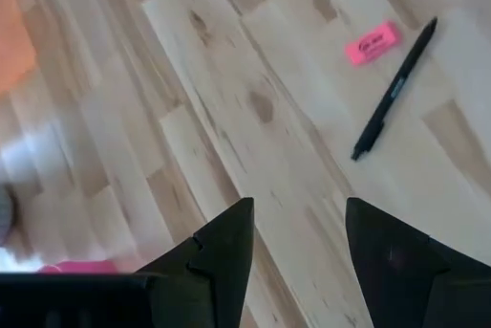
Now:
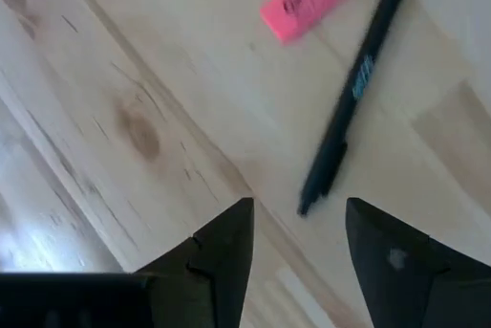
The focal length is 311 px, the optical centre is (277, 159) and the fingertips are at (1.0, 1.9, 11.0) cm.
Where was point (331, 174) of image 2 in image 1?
[373, 140]
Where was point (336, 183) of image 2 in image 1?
[375, 145]
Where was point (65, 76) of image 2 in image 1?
[221, 69]
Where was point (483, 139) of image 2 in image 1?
[461, 131]
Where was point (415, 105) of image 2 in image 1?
[424, 107]
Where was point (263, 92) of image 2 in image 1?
[339, 91]
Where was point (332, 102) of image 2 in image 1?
[378, 100]
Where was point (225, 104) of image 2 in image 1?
[317, 95]
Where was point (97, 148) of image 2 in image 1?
[233, 112]
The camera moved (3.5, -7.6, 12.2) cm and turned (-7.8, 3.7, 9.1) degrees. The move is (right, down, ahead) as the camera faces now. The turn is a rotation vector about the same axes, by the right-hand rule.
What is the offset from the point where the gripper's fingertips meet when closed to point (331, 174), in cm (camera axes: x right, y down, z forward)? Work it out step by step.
Same point in image 1: (373, 140)
Lens distortion: small
Corrected for the turn = (373, 140) rotated by (7.8, -3.7, -9.1) degrees = (346, 84)
Shift in y = 84 - 174 = -90 px
Pixels from centre = 84 - 159 = -75 px
Depth = (focal length × move down - pixels from centre × move ahead) / shift = (311 × (-7.6) - (-75) × 12.2) / (-90) = (-2363.6 - (-915)) / (-90) = -1448.6 / (-90) = 16.1 cm
Right of the camera = (x - centre x) × depth / focal length = (331 - 277) × 16.1 / 311 = 2.8 cm
Down from the camera = (y - centre y) × depth / focal length = (174 - 159) × 16.1 / 311 = 0.8 cm
Offset = (right, down, depth) - fingertips = (2.8, 0.8, 16.1) - (1.0, 1.9, 11.0) = (1.8, -1.1, 5.1) cm
Would the fingertips close on that exact spot? no
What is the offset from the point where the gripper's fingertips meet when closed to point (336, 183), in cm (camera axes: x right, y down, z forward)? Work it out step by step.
Same point in image 1: (375, 145)
Lens distortion: small
Corrected for the turn = (375, 145) rotated by (7.8, -3.7, -9.1) degrees = (348, 89)
Shift in y = 89 - 183 = -94 px
Pixels from centre = 89 - 159 = -70 px
Depth = (focal length × move down - pixels from centre × move ahead) / shift = (311 × (-7.6) - (-70) × 12.2) / (-94) = (-2363.6 - (-854)) / (-94) = -1509.6 / (-94) = 16.1 cm
Right of the camera = (x - centre x) × depth / focal length = (336 - 277) × 16.1 / 311 = 3.1 cm
Down from the camera = (y - centre y) × depth / focal length = (183 - 159) × 16.1 / 311 = 1.2 cm
Offset = (right, down, depth) - fingertips = (3.1, 1.2, 16.1) - (1.0, 1.9, 11.0) = (2.1, -0.7, 5.1) cm
Would the fingertips close on that exact spot? no
